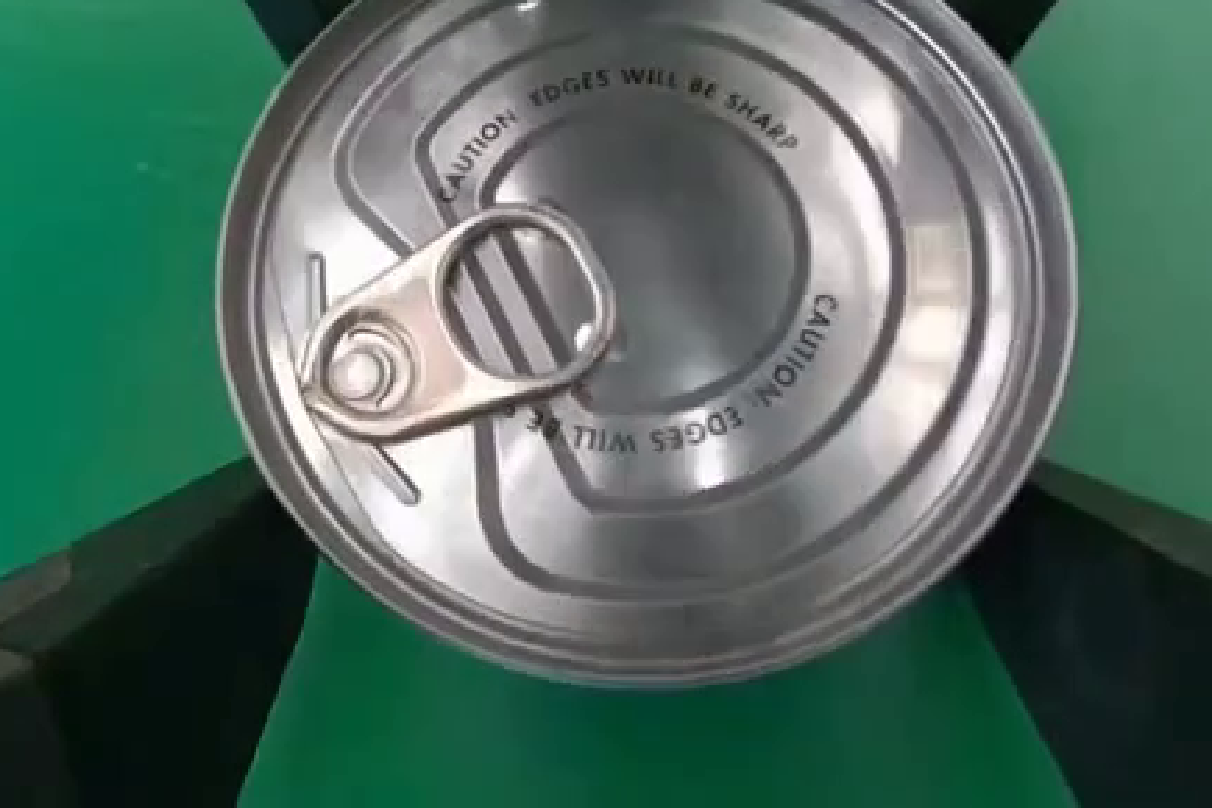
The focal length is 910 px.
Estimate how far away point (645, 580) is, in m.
0.08
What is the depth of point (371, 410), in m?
0.08
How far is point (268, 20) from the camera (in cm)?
9.7
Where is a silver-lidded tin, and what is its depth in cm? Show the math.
Position in the image: (650, 79)
Endpoints: (221, 291), (1074, 291)
Apparent size = 1074 − 221 = 853 px
Actual size ≈ 7.7 cm
Depth = focal length × actual size / apparent size = 910 × 7.7 / 853 = 8.2 cm
